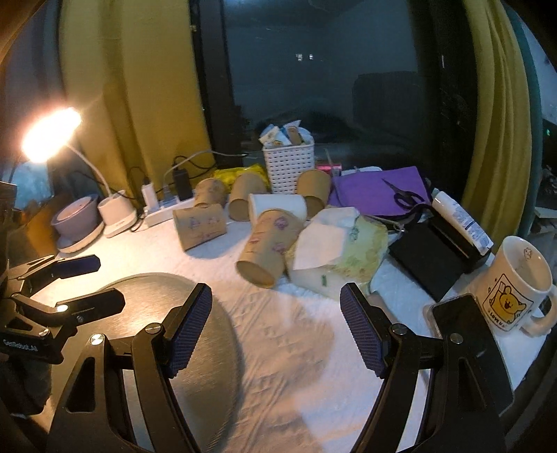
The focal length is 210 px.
> Which is nearer to us in this shot, the point at <420, 292> or the point at <282, 138>?
The point at <420, 292>
> Which of the point at <217, 117> and the point at <411, 319> is the camera farther from?
The point at <217, 117>
> Determine the distance from the point at <281, 407> to the point at <335, 270>. Measure in centimetres. No need to be exact.
14 centimetres
> dist the point at <217, 117> to the point at <282, 138>? Measure in centimetres. No need to be exact.
19 centimetres
> Checking: how far is the point at <411, 319> from the point at <420, 292>? Measure in centimetres. No need to be exact.
4 centimetres
> How far is the point at <335, 270> from where the picture was taken? Measure in centimetres. No need to be exact.
21 centimetres
> How far back from the lens is the point at <281, 407>? Measure in centimetres. No need to be exact.
14 centimetres
> please estimate depth for the point at <417, 289>
Measure in centimetres. No need to be exact.
21 centimetres
